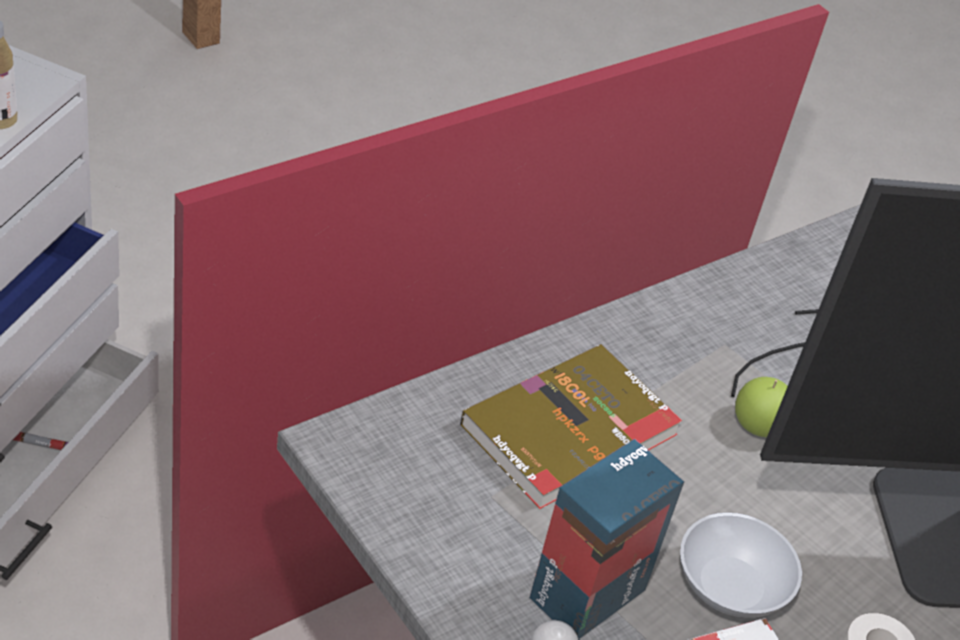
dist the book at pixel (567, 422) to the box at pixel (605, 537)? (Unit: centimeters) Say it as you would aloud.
Twenty-eight centimetres.
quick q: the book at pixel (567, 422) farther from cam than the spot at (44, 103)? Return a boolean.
False
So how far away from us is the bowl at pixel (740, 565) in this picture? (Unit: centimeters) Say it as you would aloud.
One hundred forty-eight centimetres.
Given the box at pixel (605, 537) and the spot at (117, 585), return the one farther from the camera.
The spot at (117, 585).
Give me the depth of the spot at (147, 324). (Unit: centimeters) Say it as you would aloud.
Two hundred fifty-four centimetres.
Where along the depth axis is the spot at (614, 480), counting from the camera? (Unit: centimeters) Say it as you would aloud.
One hundred thirty-three centimetres.
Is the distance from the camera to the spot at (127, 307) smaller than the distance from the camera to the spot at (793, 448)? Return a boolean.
False
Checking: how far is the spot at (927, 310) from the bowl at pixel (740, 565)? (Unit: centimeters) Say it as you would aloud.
Thirty-two centimetres.
